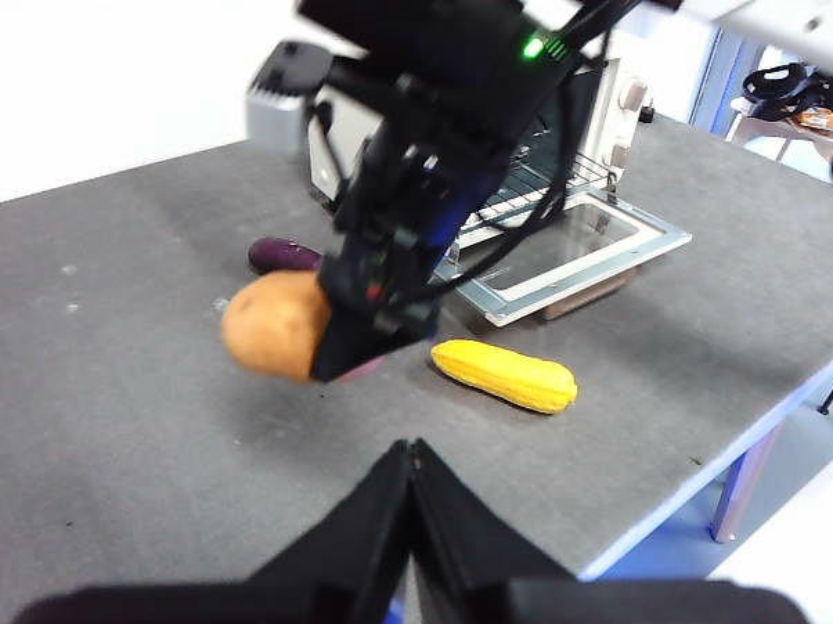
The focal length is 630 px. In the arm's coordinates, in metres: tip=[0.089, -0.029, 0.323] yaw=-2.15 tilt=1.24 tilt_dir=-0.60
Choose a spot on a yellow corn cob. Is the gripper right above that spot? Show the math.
Yellow corn cob: at (534, 383)
Spot straight below the gripper: below the image
Offset right in the image: about 0.118 m
Offset up in the image: about 0.313 m
Image right, in the arm's axes = (cos(yaw), sin(yaw)) = (cos(-2.15), sin(-2.15)) = (-0.547, -0.837)
Image up, in the arm's axes = (-sin(yaw), cos(yaw)) = (0.837, -0.547)
Move = offset right * image right + offset up * image up = 0.118 * (-0.547, -0.837) + 0.313 * (0.837, -0.547) = (0.197, -0.270) m
Target = tip + move = (0.089, -0.029) + (0.197, -0.270) = (0.286, -0.299) m
Length of the move = sqrt(0.197^2 + (-0.270)^2) = 0.334 m
Lined up (within 0.02 m)? 0.334 >= 0.02, so no
